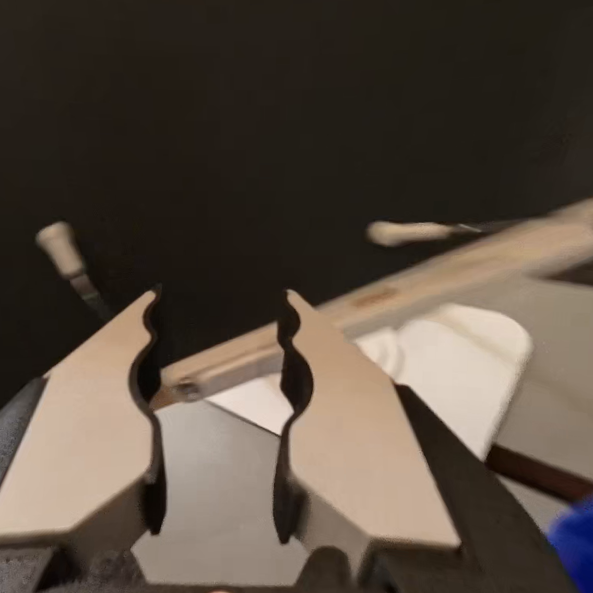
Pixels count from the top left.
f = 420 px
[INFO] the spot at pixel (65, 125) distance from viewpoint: 15.5 centimeters.
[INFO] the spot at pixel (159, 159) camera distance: 16.8 centimeters.
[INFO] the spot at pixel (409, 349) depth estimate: 34.3 centimeters.
